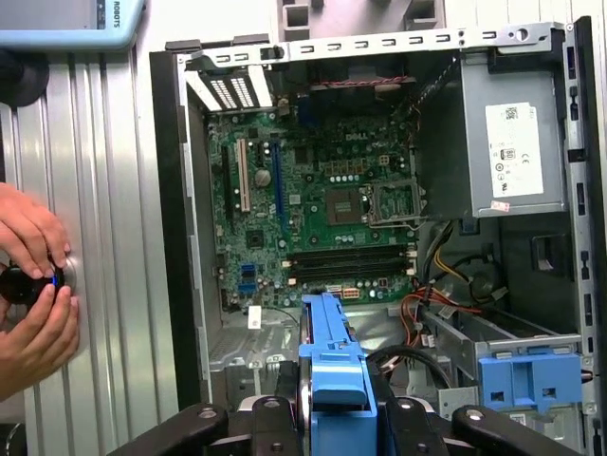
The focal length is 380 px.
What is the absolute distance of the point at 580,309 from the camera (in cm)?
30.6

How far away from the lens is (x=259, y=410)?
0.104m

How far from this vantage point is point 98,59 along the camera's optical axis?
1.568 ft

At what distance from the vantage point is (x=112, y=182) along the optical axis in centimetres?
48.0

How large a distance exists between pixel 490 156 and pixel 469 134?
26mm

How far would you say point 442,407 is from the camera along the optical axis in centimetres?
31.5

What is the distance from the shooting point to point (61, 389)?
0.481 metres

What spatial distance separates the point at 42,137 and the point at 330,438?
0.538 m

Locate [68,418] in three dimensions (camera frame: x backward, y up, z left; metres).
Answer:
(-0.483, -0.242, 0.306)

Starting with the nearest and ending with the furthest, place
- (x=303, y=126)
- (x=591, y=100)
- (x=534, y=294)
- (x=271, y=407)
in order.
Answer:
(x=271, y=407) < (x=591, y=100) < (x=534, y=294) < (x=303, y=126)

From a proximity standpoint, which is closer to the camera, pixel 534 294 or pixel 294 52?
pixel 294 52

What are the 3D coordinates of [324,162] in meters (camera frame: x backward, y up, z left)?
(-0.456, 0.085, -0.026)

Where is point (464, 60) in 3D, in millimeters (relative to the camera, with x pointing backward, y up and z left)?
(-314, 145, -136)

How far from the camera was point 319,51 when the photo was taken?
300 mm

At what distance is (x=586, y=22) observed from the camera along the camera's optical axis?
300 millimetres

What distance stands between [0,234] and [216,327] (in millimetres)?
262

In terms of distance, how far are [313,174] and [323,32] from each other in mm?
181

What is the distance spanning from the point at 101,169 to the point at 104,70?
0.418 feet

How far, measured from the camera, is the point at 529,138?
31.4cm

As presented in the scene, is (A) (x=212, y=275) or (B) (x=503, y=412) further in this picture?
(A) (x=212, y=275)

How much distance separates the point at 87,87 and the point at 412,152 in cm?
42.1

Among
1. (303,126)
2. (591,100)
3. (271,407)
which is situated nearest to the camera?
(271,407)

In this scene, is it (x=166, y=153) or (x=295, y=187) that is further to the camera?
(x=295, y=187)
